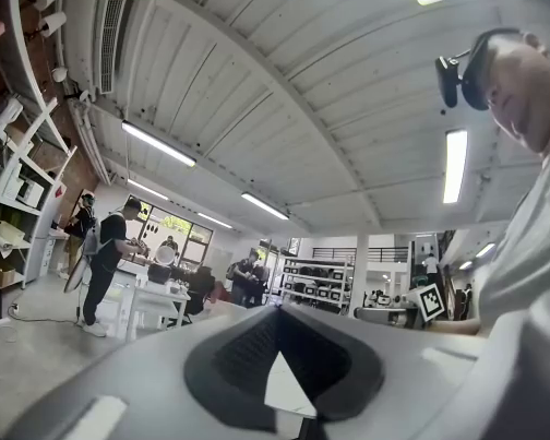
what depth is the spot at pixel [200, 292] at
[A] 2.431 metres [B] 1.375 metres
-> [A]
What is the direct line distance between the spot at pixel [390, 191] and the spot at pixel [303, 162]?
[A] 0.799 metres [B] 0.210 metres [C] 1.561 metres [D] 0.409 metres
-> [C]
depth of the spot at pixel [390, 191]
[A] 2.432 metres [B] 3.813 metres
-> [A]
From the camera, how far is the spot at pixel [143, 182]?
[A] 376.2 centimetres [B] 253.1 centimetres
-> [A]
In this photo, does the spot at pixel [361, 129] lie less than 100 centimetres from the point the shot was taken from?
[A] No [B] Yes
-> [A]
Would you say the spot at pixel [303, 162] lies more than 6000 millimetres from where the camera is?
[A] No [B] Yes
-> [A]
